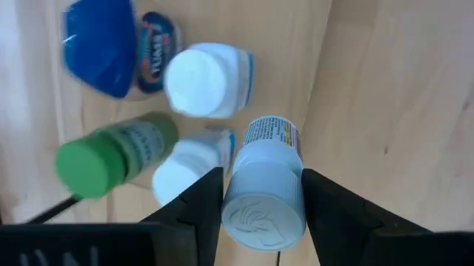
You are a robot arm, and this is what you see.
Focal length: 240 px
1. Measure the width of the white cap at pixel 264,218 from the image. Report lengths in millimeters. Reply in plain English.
A gripper closing on the white cap at pixel 264,218 needs an opening of about 29 mm.
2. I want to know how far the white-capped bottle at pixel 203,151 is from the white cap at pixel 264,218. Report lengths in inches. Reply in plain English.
A string stretched from the white-capped bottle at pixel 203,151 to the white cap at pixel 264,218 would measure 3.7 in.
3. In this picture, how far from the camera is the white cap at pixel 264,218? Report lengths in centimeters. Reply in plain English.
Along the camera's viewing axis, the white cap at pixel 264,218 is 8.7 cm out.
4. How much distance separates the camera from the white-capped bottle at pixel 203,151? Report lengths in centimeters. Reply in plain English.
In this image, the depth of the white-capped bottle at pixel 203,151 is roughly 17.4 cm.
